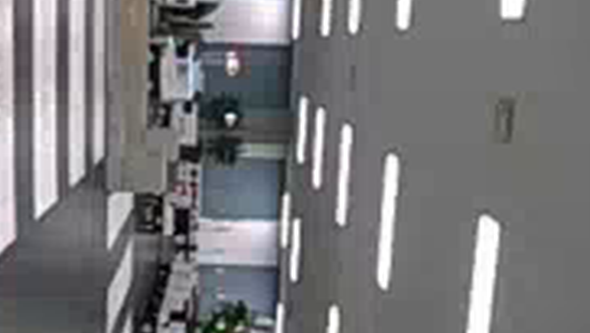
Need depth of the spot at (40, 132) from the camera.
Looks like 158.2 in.
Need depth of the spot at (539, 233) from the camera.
Looks like 150.0 in.
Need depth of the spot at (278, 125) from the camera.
Looks like 498.6 in.
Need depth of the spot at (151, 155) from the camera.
Looks like 265.8 in.
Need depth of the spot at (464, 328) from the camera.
Looks like 187.1 in.
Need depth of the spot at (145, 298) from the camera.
Looks like 412.9 in.
